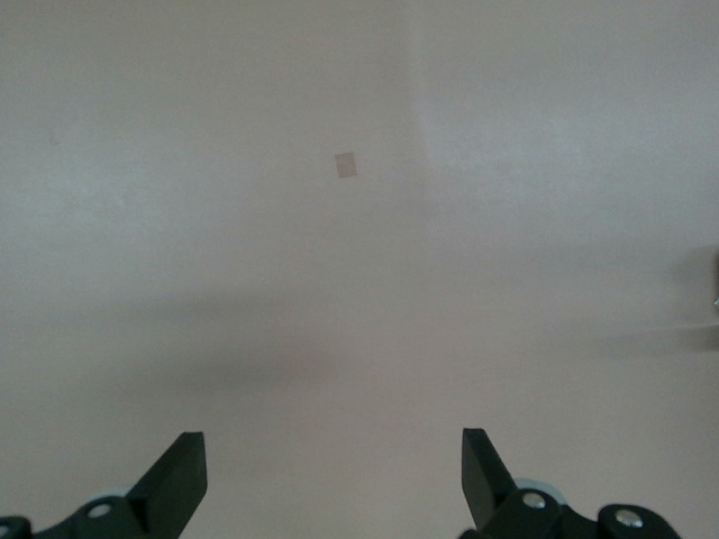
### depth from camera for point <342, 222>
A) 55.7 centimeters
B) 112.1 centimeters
A

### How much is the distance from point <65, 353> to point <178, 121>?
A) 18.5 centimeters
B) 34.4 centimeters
B

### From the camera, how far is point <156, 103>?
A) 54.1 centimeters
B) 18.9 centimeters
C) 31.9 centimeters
A

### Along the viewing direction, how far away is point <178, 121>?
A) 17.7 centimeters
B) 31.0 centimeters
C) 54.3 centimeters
C

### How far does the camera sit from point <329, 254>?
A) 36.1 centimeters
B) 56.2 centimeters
B

